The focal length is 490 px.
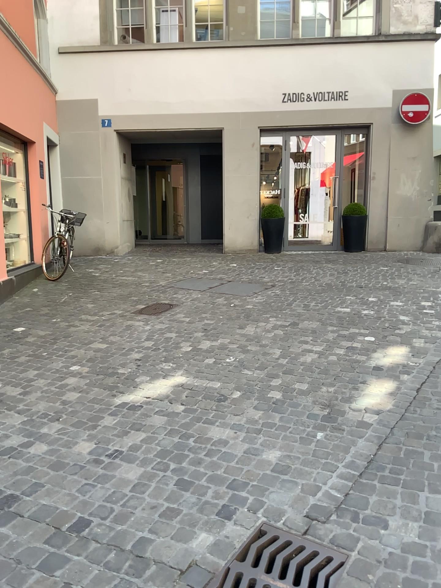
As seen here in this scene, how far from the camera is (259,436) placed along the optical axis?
2.71 metres

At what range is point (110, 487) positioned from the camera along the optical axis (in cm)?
229

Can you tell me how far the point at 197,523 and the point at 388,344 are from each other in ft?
8.64

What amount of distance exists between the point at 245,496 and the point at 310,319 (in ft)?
9.31

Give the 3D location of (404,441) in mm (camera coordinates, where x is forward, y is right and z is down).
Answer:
(2604, 970, 789)

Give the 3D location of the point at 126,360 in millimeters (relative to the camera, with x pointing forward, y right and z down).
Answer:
(3951, -766, 550)

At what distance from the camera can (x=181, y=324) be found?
16.0 feet

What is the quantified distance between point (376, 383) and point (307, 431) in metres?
0.86

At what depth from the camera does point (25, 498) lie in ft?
7.34

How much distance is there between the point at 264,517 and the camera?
2.07 m

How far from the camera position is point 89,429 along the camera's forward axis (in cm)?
284

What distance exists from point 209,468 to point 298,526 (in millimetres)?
568

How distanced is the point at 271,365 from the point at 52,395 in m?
1.59

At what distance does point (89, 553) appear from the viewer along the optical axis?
188 centimetres

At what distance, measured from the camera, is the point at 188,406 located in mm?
3100

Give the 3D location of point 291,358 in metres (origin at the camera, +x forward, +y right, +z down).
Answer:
(3.89, 0.56, 0.52)

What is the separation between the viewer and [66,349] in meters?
4.27

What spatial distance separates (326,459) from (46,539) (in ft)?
4.38
